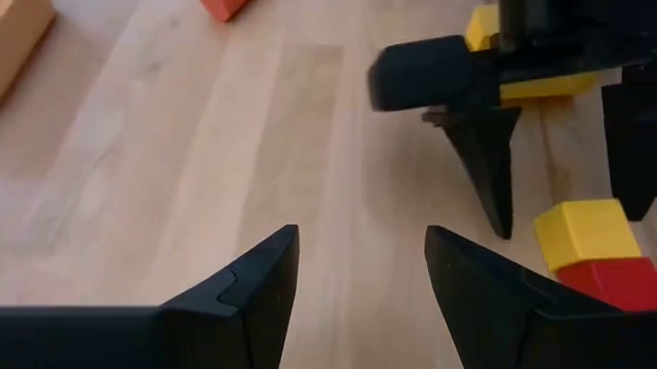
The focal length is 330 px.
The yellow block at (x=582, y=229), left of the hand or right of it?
Right.
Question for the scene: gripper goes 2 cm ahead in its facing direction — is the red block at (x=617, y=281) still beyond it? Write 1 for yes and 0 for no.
1
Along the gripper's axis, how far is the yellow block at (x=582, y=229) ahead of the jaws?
0.049 m.
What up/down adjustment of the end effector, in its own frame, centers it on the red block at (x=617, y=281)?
Down by 0.038 m.
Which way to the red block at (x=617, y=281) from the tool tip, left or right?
Right.
